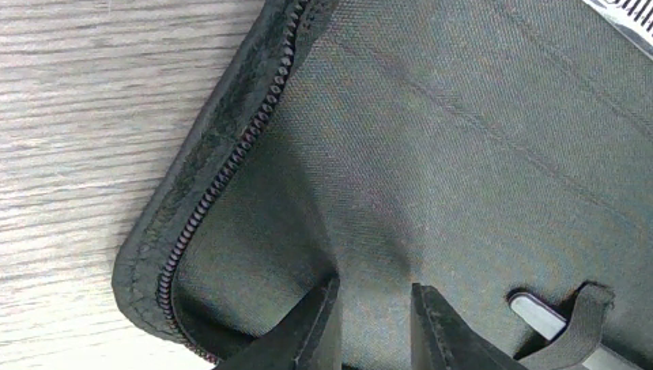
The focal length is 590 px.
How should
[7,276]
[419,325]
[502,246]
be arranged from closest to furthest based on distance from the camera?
1. [419,325]
2. [7,276]
3. [502,246]

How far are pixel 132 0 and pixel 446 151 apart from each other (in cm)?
7.0

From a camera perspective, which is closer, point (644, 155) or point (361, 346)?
point (644, 155)

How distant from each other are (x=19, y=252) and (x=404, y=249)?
86mm

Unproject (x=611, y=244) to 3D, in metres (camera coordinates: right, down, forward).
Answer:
(0.082, 0.017, 0.161)

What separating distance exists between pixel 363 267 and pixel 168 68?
67 millimetres

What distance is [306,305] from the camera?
0.119 m

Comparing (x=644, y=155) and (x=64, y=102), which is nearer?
(x=64, y=102)

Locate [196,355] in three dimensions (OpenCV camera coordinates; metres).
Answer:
(-0.034, 0.046, 0.159)

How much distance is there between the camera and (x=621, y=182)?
148 millimetres

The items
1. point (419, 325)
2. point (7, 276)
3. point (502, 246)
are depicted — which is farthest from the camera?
point (502, 246)

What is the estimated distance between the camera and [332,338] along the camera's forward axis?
11.8cm

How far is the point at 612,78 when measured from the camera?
0.128m

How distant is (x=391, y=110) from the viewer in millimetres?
123

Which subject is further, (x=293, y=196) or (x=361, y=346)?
(x=361, y=346)

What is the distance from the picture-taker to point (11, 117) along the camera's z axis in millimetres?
111

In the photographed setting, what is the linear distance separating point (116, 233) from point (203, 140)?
32 mm

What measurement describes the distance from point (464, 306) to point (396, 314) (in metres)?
0.020

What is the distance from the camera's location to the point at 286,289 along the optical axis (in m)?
0.147

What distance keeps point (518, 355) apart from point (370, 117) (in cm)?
10.6

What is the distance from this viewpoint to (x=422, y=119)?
0.413 feet

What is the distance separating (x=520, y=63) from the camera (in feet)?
0.400

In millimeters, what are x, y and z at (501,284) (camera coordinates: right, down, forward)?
(50, 29, 163)
